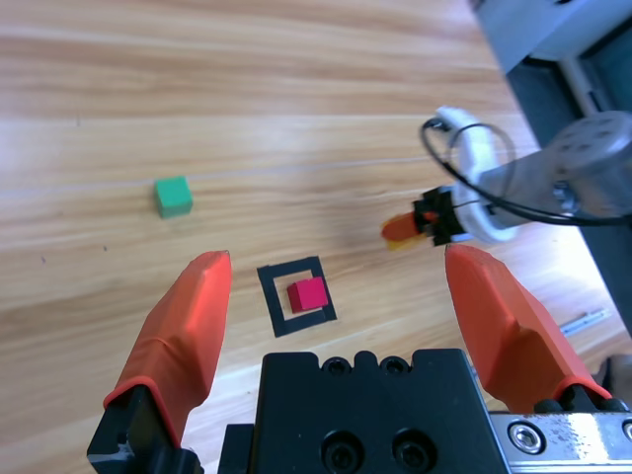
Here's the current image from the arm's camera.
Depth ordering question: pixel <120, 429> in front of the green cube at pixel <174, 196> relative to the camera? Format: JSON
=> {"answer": true}
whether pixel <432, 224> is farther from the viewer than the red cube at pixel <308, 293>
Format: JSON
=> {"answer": false}
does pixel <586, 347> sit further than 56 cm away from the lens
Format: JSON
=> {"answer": true}
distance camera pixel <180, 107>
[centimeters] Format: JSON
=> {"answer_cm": 60.2}
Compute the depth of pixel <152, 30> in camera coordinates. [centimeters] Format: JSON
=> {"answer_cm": 62.9}
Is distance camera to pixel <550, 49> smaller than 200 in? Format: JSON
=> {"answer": true}
